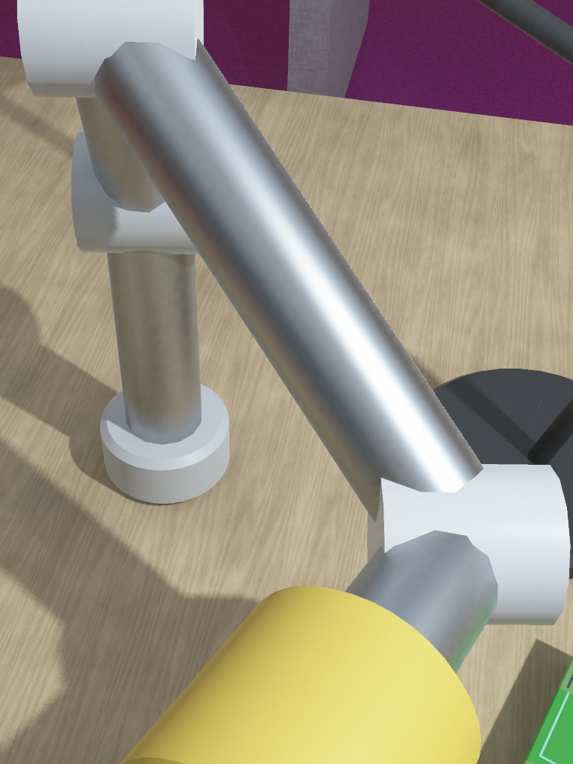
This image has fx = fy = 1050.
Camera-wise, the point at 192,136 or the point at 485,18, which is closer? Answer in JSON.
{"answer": "point at 192,136"}
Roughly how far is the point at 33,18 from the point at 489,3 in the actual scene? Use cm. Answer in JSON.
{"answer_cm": 20.1}
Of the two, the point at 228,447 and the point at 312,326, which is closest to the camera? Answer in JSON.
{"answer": "point at 312,326"}
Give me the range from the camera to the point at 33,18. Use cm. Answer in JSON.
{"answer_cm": 33.9}
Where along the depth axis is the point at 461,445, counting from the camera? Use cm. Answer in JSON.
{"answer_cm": 33.9}
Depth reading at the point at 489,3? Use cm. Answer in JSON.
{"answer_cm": 44.3}
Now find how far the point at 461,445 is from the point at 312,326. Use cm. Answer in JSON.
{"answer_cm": 6.2}
